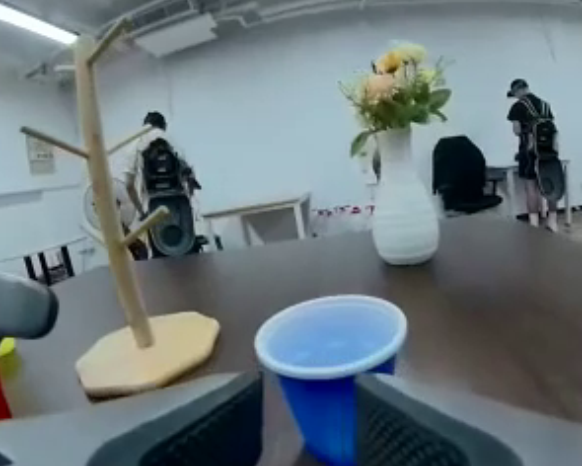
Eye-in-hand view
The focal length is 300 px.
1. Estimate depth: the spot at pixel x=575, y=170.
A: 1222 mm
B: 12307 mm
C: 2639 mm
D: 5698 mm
C
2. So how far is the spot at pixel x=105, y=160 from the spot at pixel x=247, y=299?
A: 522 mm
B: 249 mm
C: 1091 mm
B
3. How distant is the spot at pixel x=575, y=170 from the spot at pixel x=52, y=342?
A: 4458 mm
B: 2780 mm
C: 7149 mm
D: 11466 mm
A
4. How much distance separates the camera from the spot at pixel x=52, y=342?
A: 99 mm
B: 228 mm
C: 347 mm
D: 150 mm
C
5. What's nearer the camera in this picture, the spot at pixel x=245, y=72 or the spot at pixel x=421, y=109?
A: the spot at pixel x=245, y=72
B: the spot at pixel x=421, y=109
B
